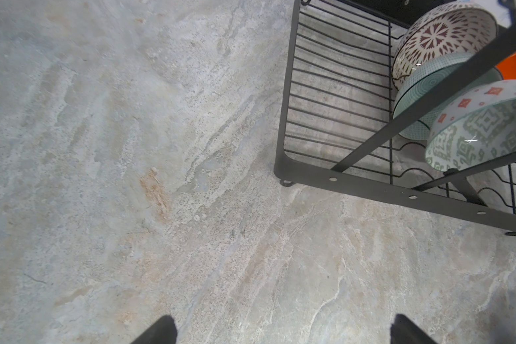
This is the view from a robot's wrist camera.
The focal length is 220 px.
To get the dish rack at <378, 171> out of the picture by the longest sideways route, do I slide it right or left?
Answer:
left
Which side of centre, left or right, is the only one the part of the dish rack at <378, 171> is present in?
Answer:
right
